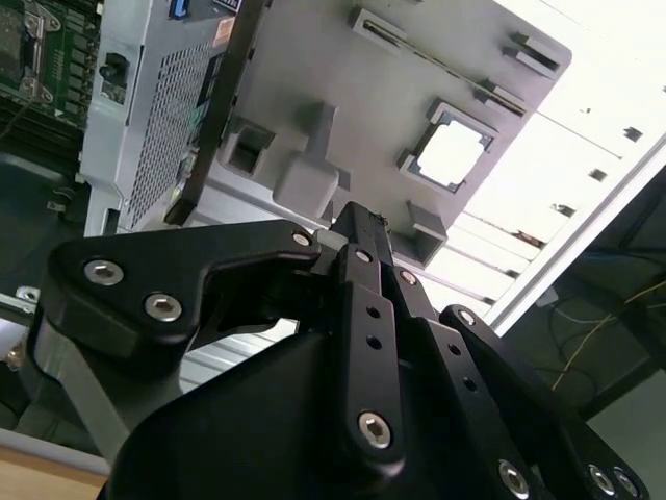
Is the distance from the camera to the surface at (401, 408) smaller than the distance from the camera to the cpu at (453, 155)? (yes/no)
yes
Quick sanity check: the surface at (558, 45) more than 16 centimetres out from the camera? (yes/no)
yes
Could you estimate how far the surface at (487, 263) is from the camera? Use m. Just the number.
0.413
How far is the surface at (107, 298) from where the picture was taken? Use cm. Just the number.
6.7
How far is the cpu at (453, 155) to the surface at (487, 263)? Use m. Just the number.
0.133
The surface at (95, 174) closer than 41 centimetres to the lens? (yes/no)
yes
